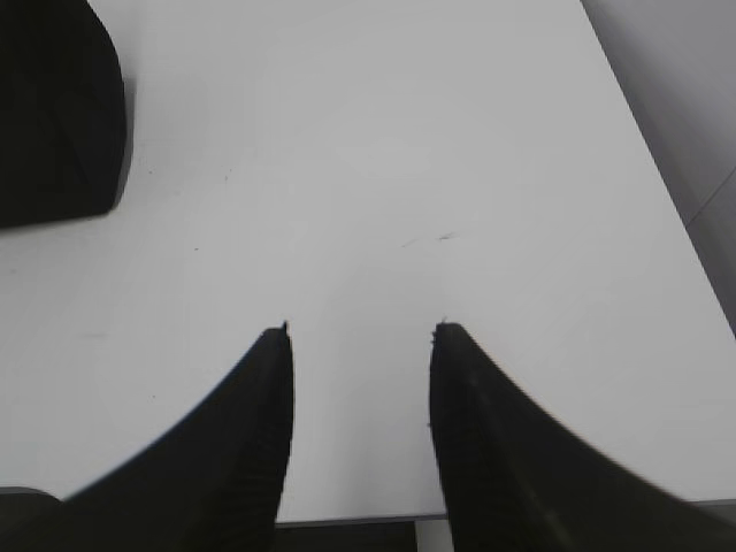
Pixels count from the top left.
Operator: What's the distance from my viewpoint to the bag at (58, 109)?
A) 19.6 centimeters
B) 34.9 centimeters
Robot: B)
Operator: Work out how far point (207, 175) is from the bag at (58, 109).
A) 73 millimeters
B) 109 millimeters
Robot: B)
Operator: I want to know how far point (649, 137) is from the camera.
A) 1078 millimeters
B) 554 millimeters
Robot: B)
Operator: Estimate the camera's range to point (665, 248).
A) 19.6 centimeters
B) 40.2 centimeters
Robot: B)
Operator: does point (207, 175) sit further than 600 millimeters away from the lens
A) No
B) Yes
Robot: A)
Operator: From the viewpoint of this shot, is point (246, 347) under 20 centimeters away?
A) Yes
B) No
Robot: B)
